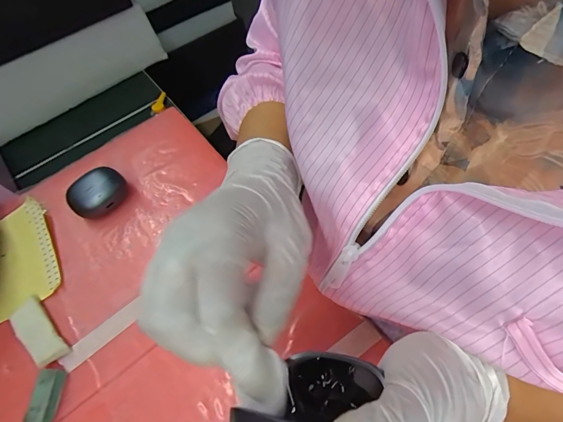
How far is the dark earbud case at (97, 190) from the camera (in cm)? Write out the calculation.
Opposite edges: (73, 211), (122, 175)
Real size ≈ 6.5 cm
Apparent size = √((122 − 73)² + (211 − 175)²) = 61 px
Focal length ≈ 340 px
Distance from the camera = focal length × real size ÷ apparent size = 340 × 6.5 ÷ 61 = 36.2 cm
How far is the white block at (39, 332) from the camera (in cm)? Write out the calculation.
Opposite edges: (20, 306), (55, 360)
Real size ≈ 5.7 cm
Apparent size = √((55 − 20)² + (360 − 306)²) = 64 px
Distance from the camera = focal length × real size ÷ apparent size = 340 × 5.7 ÷ 64 = 30.3 cm
